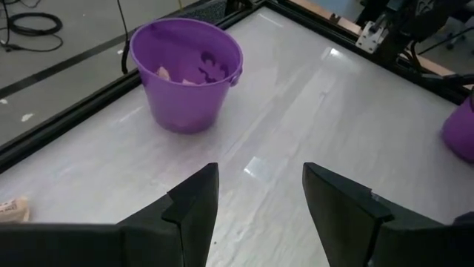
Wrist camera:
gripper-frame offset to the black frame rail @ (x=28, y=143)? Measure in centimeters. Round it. It's 28 centimeters to the left, 6 centimeters down and 18 centimeters forward in the gripper's frame.
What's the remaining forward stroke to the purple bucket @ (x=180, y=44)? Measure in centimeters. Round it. Something like 31 centimeters.
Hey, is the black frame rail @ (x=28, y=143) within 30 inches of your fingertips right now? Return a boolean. True
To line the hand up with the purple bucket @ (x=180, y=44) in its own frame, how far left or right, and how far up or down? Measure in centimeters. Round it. The alignment correction needed for the purple bucket @ (x=180, y=44) in the gripper's own frame is 11 centimeters to the left and 6 centimeters up.
